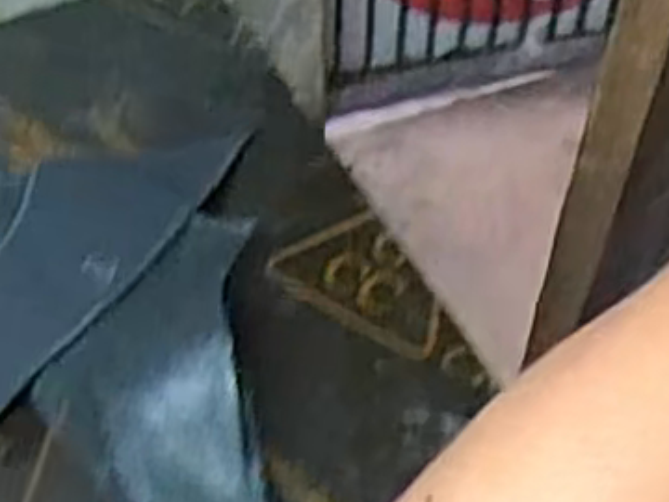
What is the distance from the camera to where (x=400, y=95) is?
1745mm

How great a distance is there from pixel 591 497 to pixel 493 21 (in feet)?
4.903

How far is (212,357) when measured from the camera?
1.376 feet

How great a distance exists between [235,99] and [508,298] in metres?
0.884

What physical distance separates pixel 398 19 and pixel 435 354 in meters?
1.256

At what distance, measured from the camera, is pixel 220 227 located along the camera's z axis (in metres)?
0.471

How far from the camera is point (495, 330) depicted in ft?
4.549

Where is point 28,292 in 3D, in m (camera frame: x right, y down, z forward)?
(-0.119, 0.016, 0.463)

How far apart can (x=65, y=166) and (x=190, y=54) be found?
0.096 metres

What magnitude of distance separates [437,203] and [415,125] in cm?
16.6

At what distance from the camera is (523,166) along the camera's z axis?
4.975 ft

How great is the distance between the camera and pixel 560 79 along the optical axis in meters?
1.653

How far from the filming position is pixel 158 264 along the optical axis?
1.523ft

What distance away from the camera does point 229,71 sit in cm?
56.8

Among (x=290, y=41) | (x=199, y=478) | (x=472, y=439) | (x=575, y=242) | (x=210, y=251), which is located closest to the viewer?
(x=472, y=439)

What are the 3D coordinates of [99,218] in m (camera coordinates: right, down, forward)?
(-0.096, -0.013, 0.487)

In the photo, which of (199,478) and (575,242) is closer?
(199,478)

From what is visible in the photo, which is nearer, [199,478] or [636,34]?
[199,478]

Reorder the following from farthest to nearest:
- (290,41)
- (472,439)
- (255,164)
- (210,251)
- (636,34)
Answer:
1. (290,41)
2. (636,34)
3. (255,164)
4. (210,251)
5. (472,439)

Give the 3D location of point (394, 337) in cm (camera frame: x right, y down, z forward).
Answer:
(2.4, 3.4, 47.6)

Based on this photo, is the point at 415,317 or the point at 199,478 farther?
the point at 415,317

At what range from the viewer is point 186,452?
41.2 centimetres

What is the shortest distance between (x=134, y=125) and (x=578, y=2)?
1283 mm
